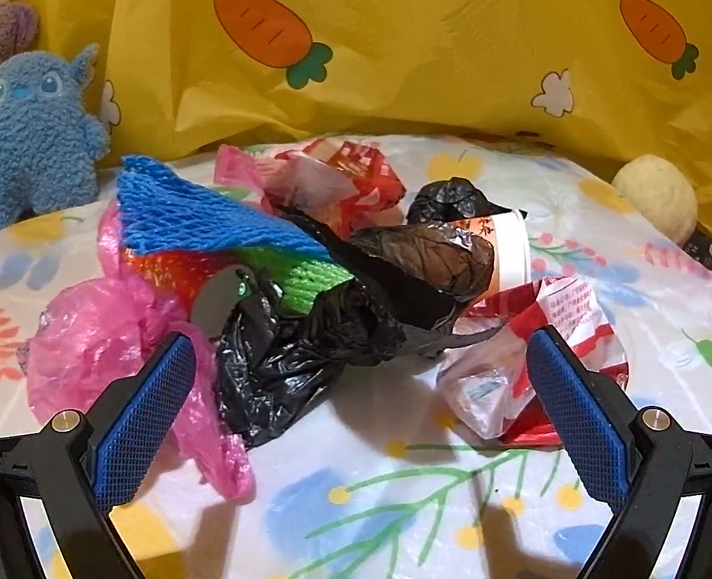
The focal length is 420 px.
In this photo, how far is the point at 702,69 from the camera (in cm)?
41.5

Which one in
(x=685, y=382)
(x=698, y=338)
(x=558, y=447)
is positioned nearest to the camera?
(x=558, y=447)

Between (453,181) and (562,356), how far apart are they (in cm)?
22.8

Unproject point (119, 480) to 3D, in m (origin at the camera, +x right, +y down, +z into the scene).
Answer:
(-0.048, 0.042, 0.070)

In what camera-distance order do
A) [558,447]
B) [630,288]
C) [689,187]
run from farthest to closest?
[689,187] > [630,288] > [558,447]

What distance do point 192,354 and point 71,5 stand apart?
1.620 feet

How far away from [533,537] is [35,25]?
28.85 inches

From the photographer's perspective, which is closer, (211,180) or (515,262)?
(515,262)

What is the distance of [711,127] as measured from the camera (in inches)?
17.89

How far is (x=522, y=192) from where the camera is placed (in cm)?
39.4

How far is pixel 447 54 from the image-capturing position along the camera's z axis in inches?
15.37

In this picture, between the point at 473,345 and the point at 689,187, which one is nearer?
the point at 473,345

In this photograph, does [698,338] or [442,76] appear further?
[442,76]

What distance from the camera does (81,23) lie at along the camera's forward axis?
33.7cm

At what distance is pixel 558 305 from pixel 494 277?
0.064 metres

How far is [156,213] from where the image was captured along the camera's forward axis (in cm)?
17.5

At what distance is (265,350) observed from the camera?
0.625ft

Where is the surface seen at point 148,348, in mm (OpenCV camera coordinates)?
(-79, 25, 145)

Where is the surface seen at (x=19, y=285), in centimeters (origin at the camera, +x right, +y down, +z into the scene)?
(-27.8, 1.1, 26.2)

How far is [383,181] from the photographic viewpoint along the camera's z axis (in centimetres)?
33.5

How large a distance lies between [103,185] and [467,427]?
440mm

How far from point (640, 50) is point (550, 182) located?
1.005 ft

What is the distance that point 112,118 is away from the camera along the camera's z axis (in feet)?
1.269
